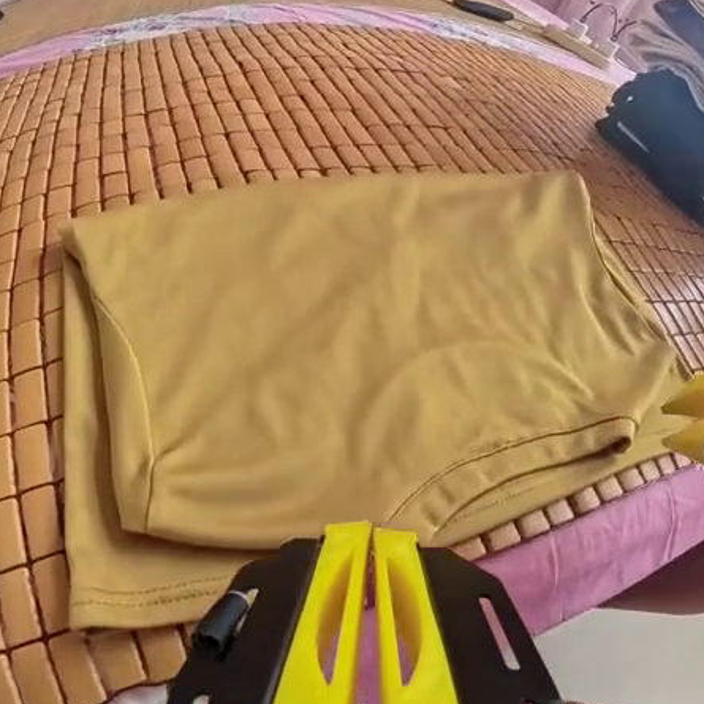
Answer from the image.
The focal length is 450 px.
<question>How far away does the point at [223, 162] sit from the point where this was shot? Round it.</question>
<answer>44 centimetres</answer>
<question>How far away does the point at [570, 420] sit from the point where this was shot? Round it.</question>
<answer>32 centimetres</answer>
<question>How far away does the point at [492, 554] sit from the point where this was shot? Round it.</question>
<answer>25 centimetres</answer>
